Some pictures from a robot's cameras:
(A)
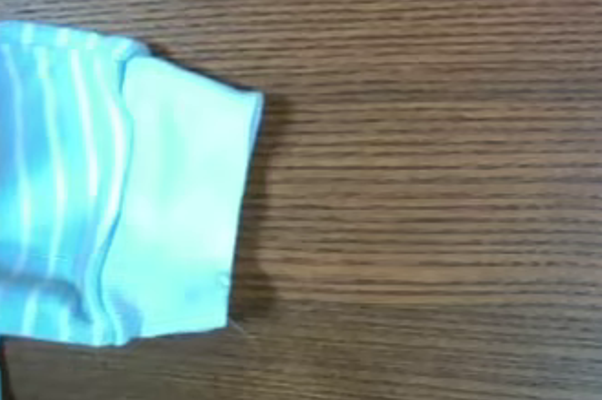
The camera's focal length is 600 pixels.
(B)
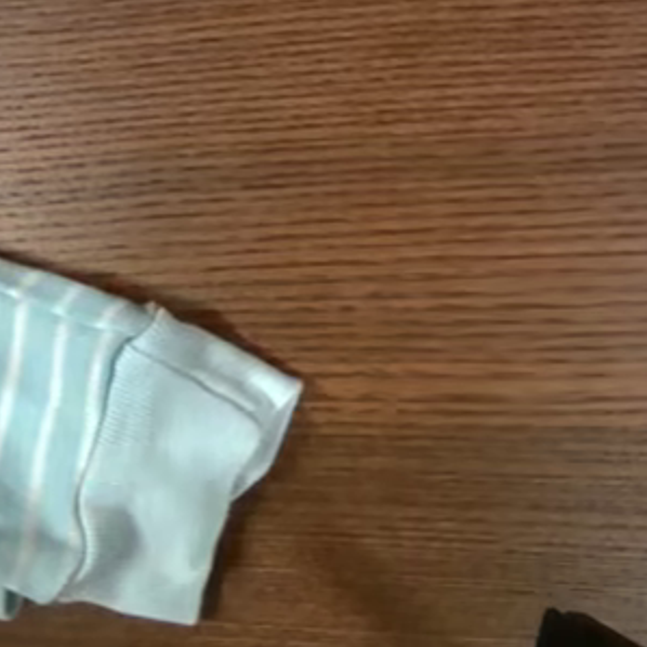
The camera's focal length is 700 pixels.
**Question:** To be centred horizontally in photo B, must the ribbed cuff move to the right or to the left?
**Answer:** Right

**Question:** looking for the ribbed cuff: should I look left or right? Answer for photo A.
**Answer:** Left

